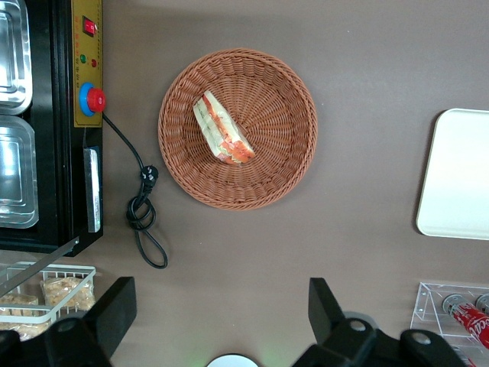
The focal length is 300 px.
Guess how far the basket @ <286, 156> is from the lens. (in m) 0.589 metres.
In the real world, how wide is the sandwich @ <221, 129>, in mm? 55 millimetres.
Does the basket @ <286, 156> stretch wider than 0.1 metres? Yep.
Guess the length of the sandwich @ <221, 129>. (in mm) 143 millimetres.
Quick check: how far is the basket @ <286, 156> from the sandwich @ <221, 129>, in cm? 16.2 centimetres.
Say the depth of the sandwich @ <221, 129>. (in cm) 48.6 centimetres.
